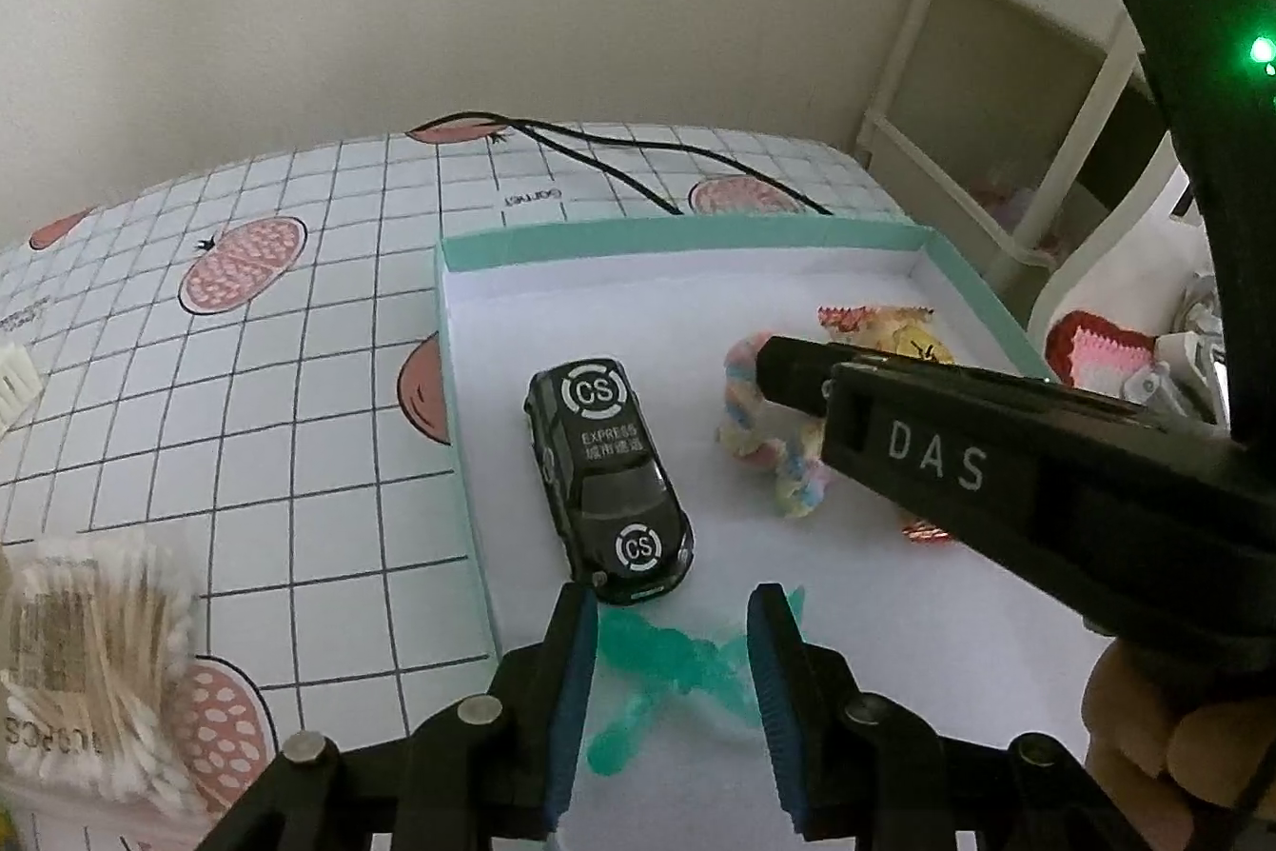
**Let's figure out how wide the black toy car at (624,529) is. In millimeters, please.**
31 millimeters

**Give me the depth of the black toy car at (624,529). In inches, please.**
6 inches

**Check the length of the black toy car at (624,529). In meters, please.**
0.07 meters

